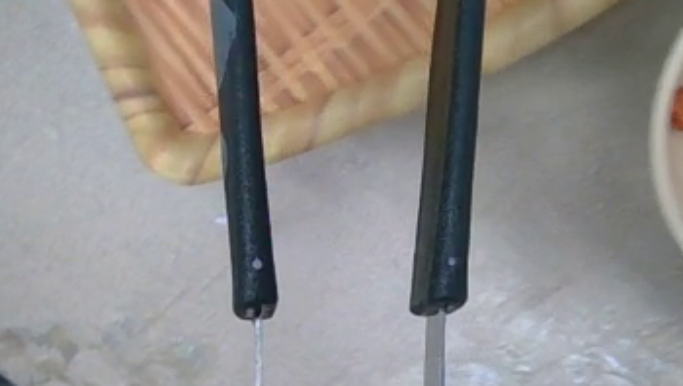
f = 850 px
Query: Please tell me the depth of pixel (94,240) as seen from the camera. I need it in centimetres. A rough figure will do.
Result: 25 centimetres
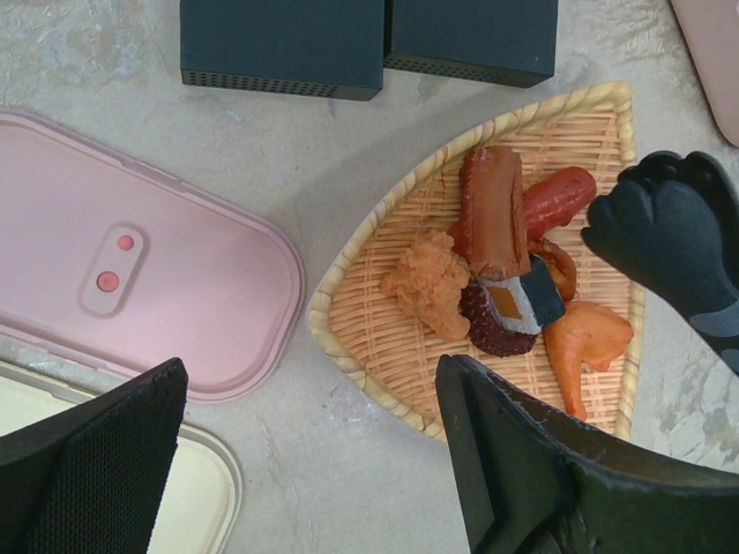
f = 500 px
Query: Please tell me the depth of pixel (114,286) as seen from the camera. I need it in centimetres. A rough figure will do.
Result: 24 centimetres
